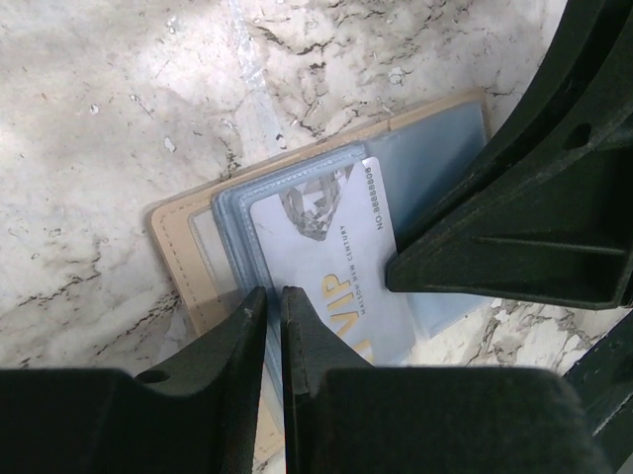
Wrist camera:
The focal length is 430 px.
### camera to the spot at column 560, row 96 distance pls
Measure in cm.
15.3 cm

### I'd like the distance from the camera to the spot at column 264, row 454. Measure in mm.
170 mm

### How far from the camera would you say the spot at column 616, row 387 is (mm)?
326 mm

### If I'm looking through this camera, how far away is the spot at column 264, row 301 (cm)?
13.9 cm

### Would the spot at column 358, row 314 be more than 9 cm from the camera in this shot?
Yep

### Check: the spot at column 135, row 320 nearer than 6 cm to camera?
Nope

